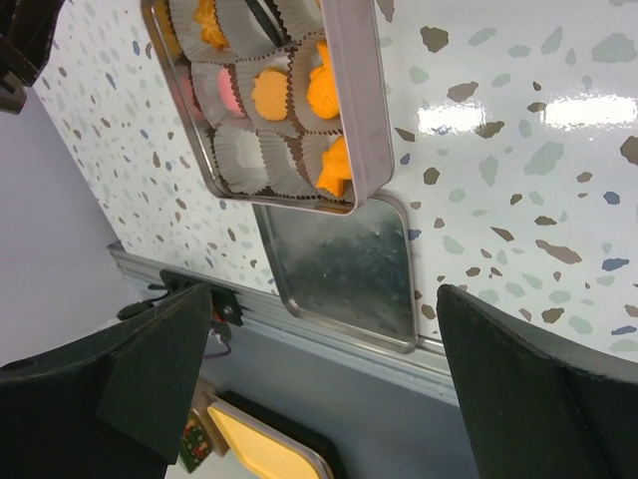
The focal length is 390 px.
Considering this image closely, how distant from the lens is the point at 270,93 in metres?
0.32

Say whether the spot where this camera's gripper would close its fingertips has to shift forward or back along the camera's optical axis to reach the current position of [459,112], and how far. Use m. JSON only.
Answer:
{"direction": "forward", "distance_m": 0.120}

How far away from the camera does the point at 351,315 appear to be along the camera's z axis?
458mm

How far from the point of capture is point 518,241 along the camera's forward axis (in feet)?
0.96

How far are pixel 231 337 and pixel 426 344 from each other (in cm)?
39.8

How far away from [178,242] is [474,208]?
0.48 meters

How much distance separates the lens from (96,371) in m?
0.08

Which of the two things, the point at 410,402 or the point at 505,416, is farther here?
the point at 410,402

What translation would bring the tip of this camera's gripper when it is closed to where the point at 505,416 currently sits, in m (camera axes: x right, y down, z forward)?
(0.044, 0.022, -0.058)

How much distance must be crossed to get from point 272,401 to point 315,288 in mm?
382

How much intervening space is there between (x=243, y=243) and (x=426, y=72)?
12.91 inches

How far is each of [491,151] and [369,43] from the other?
0.11 m

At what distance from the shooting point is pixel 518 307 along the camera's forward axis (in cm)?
32.5

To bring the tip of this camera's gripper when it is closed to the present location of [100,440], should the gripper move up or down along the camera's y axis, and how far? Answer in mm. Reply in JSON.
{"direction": "down", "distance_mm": 21}

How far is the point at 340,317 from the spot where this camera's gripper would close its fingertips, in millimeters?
330

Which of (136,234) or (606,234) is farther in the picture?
(136,234)

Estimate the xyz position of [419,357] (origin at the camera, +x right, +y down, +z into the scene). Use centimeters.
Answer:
(10.1, 12.3, 42.9)

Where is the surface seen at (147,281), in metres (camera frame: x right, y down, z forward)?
(-0.368, 0.074, 0.798)

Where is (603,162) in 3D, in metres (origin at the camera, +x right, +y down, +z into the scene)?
(0.168, -0.051, 0.235)

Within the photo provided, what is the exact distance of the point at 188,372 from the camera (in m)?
0.12

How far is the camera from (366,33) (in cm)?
26.2

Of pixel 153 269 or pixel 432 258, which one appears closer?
pixel 432 258

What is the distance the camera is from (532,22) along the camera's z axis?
21.9 cm

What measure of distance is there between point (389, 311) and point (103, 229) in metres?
0.67

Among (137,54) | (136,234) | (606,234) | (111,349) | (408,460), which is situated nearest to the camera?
(111,349)

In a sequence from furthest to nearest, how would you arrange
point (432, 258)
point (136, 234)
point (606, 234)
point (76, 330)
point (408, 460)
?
point (76, 330)
point (136, 234)
point (408, 460)
point (432, 258)
point (606, 234)

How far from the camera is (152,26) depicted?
32.3 cm
